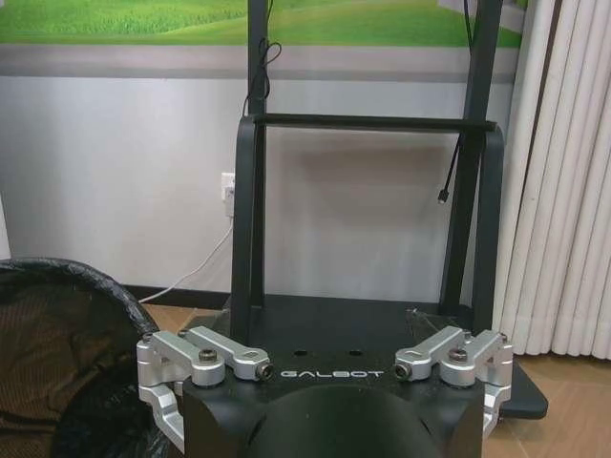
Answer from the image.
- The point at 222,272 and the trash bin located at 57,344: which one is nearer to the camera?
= trash bin located at 57,344
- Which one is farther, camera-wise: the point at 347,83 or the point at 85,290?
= point at 347,83
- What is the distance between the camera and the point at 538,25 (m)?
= 0.794
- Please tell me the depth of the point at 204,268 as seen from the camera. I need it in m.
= 1.157
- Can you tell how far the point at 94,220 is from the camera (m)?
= 1.158
